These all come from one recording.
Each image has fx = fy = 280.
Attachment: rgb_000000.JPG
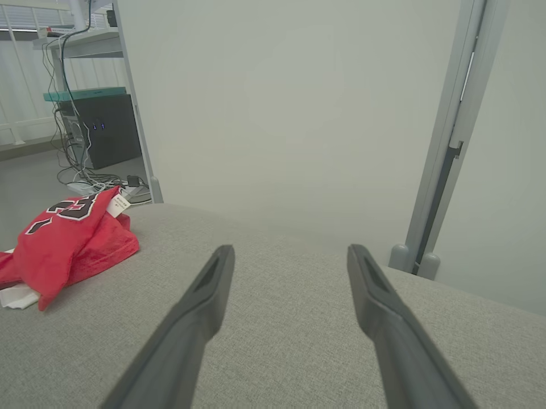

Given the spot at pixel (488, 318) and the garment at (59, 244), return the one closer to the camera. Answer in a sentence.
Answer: It looks like the spot at pixel (488, 318) is nearer.
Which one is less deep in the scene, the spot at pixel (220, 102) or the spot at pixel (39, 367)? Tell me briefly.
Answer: Should be the spot at pixel (39, 367).
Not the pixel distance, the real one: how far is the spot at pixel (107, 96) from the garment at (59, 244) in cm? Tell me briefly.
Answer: 204.2 cm
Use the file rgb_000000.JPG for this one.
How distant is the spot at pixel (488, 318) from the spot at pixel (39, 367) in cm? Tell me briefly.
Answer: 48.7 cm or so.
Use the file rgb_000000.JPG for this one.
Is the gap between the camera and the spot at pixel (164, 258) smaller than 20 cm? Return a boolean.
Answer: False
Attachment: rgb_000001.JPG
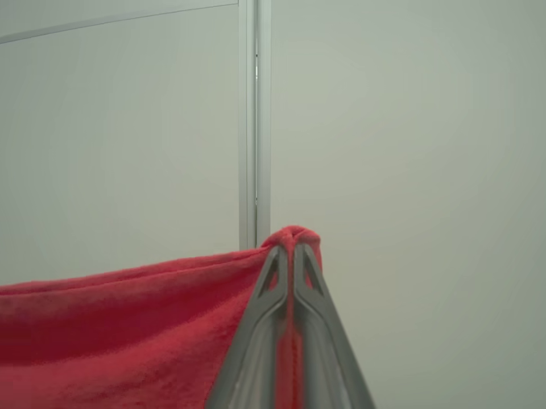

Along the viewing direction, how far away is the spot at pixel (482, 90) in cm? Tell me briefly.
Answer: 51.1 cm, roughly.
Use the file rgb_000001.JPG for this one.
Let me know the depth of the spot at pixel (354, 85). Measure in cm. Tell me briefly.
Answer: Somewhere near 57.6 cm.
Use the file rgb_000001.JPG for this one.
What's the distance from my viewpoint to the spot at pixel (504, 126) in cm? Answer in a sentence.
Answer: It's about 49.8 cm away.
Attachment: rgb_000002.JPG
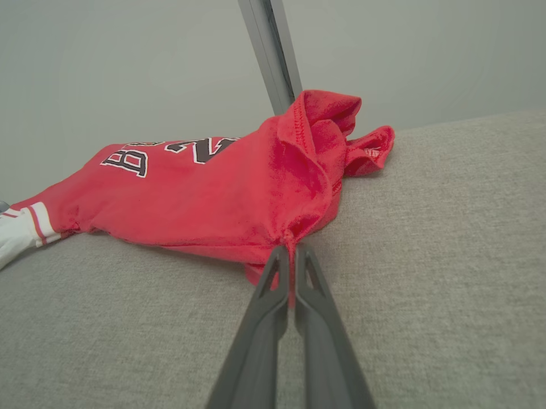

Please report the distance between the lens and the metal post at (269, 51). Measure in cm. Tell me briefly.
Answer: 52.1 cm or so.
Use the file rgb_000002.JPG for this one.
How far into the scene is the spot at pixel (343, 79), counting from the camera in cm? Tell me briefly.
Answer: Estimated at 51.6 cm.
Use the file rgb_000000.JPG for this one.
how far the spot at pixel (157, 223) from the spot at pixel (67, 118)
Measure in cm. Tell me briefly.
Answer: roughly 199.8 cm
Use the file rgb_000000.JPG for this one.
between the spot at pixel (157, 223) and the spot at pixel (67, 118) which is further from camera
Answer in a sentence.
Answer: The more distant is the spot at pixel (67, 118).
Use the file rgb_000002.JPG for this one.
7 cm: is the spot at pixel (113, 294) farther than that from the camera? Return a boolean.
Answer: True
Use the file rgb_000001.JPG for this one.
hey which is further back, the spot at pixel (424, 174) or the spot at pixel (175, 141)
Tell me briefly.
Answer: The spot at pixel (175, 141), I'd say.
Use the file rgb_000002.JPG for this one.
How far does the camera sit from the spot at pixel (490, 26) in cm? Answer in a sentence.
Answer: Its depth is about 41.7 cm.
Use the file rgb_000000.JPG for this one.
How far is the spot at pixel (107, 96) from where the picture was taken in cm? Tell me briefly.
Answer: Depth: 203.2 cm.
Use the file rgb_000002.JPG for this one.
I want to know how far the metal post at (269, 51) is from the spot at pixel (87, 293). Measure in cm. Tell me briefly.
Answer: Approximately 48.6 cm.
